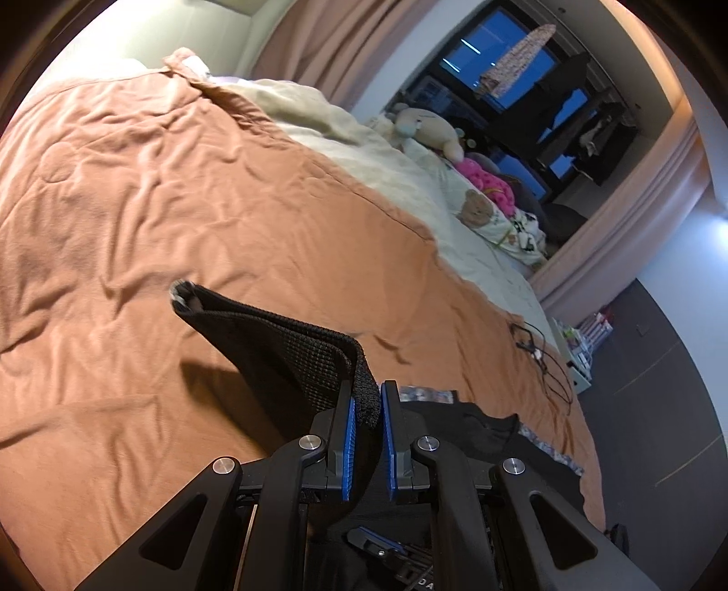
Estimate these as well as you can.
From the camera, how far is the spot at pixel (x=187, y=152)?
~0.308 m.
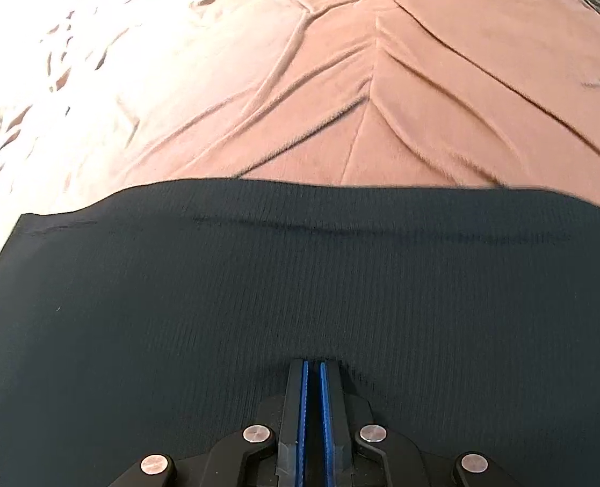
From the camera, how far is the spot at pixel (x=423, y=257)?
~0.127 m.
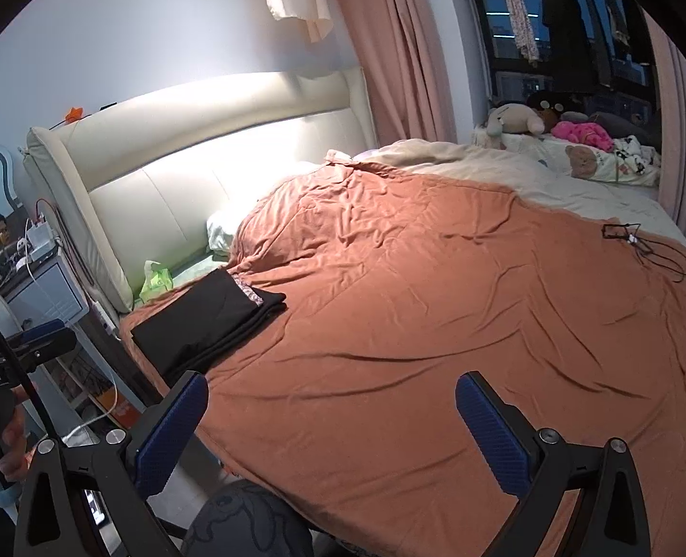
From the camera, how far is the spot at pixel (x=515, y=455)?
~0.066 m.
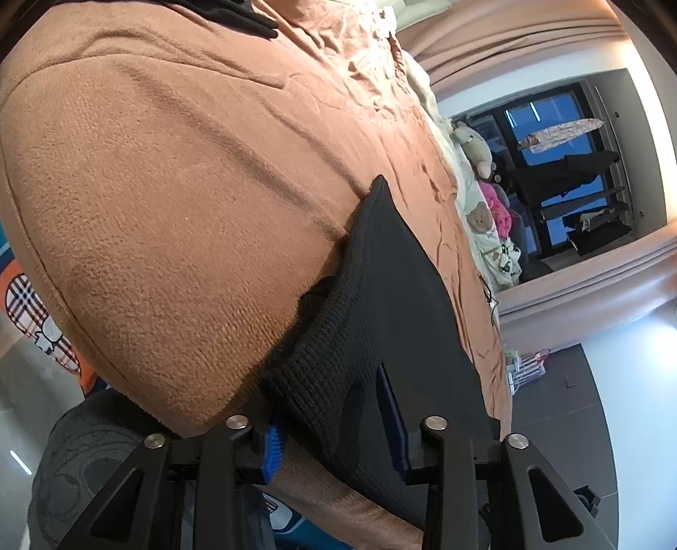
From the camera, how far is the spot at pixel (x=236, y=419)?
~0.073 m.
